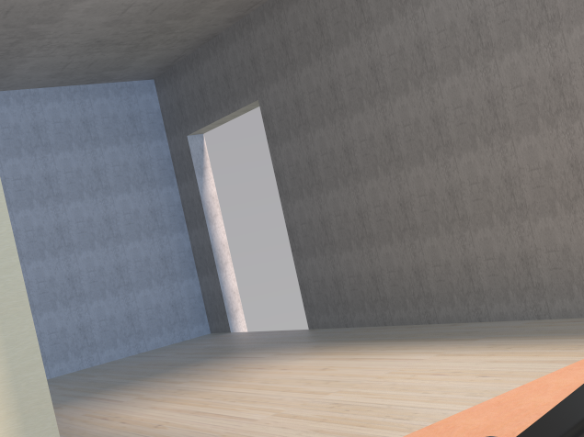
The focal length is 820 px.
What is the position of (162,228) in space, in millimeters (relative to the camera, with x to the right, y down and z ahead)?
(-1354, 104, 8565)

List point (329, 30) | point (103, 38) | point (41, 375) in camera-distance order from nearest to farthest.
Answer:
point (41, 375) → point (329, 30) → point (103, 38)

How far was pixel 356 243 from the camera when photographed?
636 cm

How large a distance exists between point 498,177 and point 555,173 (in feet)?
1.41

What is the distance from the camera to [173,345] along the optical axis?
8274 mm

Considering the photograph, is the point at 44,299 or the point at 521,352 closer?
the point at 521,352

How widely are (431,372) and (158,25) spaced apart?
13.2 feet

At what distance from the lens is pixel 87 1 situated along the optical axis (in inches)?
232

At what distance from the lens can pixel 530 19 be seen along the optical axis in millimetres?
4691

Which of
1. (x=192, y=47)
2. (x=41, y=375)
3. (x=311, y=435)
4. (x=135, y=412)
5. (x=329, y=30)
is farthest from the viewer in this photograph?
(x=192, y=47)

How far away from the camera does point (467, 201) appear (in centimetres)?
532

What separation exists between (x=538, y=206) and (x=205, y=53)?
399cm

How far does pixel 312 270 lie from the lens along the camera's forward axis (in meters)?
6.92

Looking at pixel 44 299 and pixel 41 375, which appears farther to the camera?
pixel 44 299

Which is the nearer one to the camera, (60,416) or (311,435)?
(311,435)

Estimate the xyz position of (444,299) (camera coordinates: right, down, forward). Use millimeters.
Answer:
(1065, 568, 5645)

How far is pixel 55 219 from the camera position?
314 inches

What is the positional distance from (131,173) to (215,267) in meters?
1.30

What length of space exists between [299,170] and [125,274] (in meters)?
2.47

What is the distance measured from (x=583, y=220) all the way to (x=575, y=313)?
1.86 ft

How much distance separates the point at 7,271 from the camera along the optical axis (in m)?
2.54

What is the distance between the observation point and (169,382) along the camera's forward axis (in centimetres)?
579

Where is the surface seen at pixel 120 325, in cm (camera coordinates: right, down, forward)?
(-172, 107, 817)
